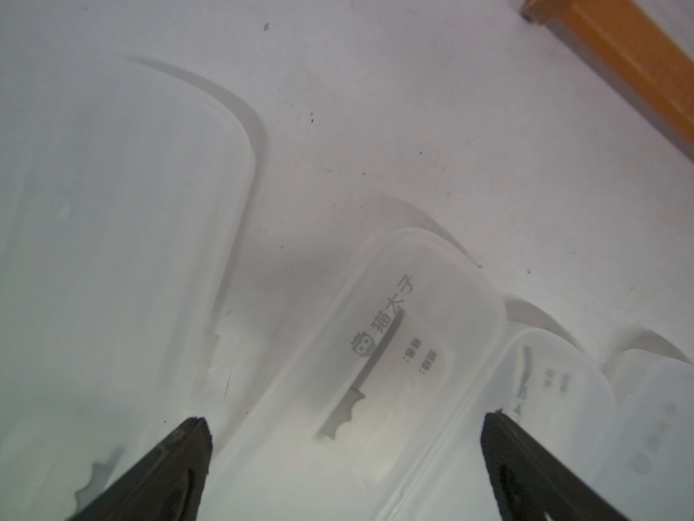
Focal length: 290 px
- distance from the spot at pixel (578, 312) to the spot at pixel (415, 453) (cm)?
- 11.1 cm
- depth from camera for the spot at pixel (63, 249)
[cm]
- 11.2 cm
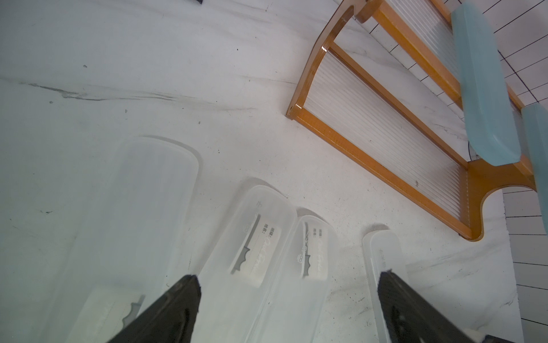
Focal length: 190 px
- distance from the spot at pixel (317, 36) to the spot at pixel (285, 116) (cm)?
- 19.4 cm
- depth from camera for the spot at pixel (389, 320)
[cm]
- 8.2 cm
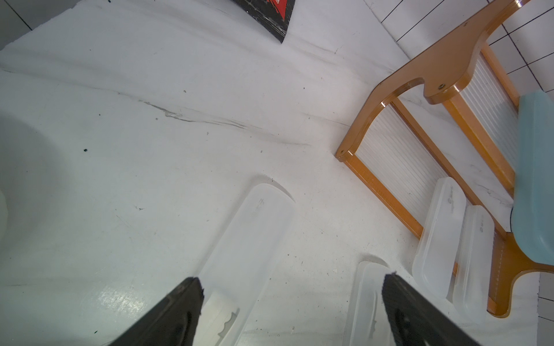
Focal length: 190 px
- distance from the spot at pixel (108, 45) to the spot at pixel (471, 284) (cm)?
- 67.9 cm
- depth from camera for the spot at pixel (106, 255)
[cm]
- 19.1 cm
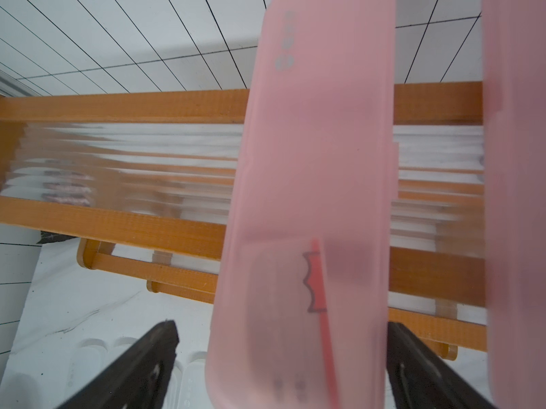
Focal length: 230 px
- distance from the spot at pixel (156, 355) to the spot at pixel (20, 284) (cm)?
- 70.1 cm
- depth from camera for the spot at pixel (281, 135)
[cm]
- 11.3 cm
